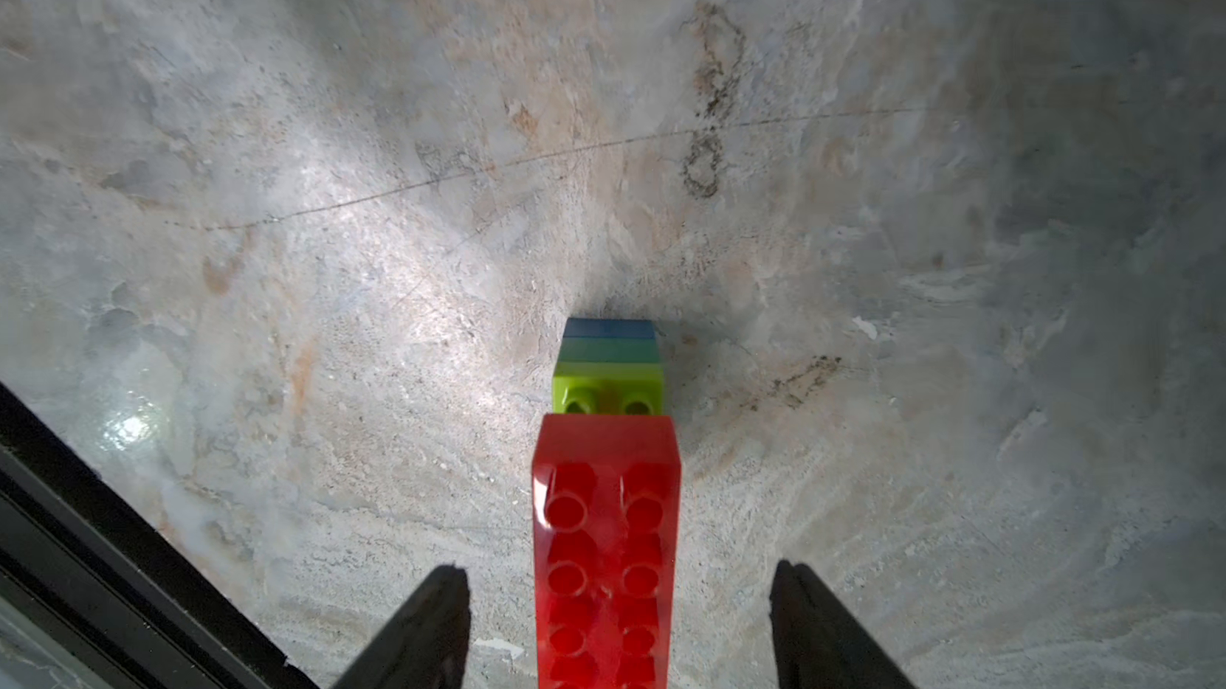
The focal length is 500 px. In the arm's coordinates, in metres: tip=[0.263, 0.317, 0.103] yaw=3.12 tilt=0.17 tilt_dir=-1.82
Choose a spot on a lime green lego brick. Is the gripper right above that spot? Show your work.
Lime green lego brick: at (596, 386)
Where the gripper would land: (606, 507)
Offset right in the picture ≈ -0.002 m
Offset up in the picture ≈ 0.012 m
Picture right, in the arm's axes = (cos(yaw), sin(yaw)) = (cos(3.12), sin(3.12)) = (-1.000, 0.022)
Picture up, in the arm's axes = (-sin(yaw), cos(yaw)) = (-0.022, -1.000)
Move = offset right × picture right + offset up × picture up = -0.002 × (-1.000, 0.022) + 0.012 × (-0.022, -1.000) = (0.002, -0.012) m
New position = tip + move = (0.263, 0.317) + (0.002, -0.012) = (0.265, 0.305) m
Length of the move = √(0.002² + (-0.012)²) = 0.012 m
Lined up (within 0.02 m)? 0.012 < 0.02, so yes
